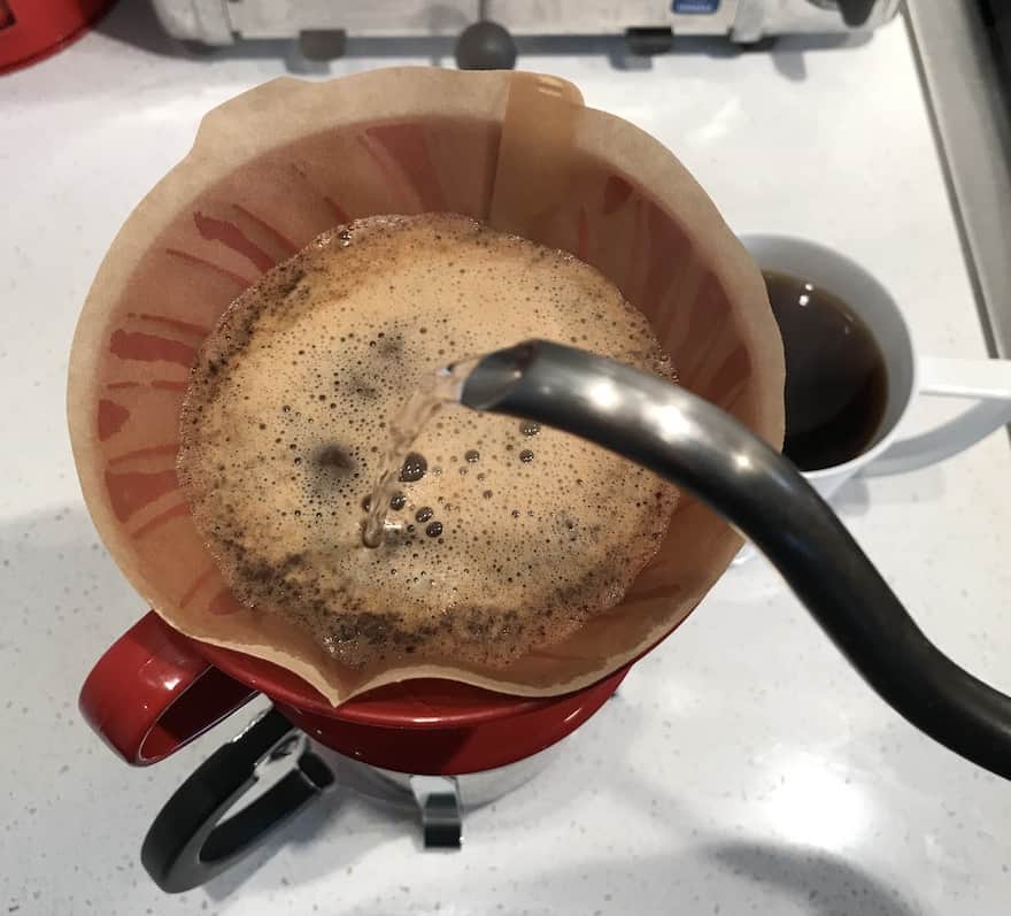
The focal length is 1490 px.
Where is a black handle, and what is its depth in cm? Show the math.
Pixel: (214, 793)
Edge pixels: (152, 876), (303, 736)
Size in the image = sqrt((303 - 152)**2 + (876 - 736)**2) = 206 px
Physical size ~ 5.5 cm
Distance = focal length * physical size / size in the image = 1490 * 5.5 / 206 = 39.8 cm
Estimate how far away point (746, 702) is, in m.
0.46
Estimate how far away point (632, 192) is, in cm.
37.1
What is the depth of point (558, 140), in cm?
37.6
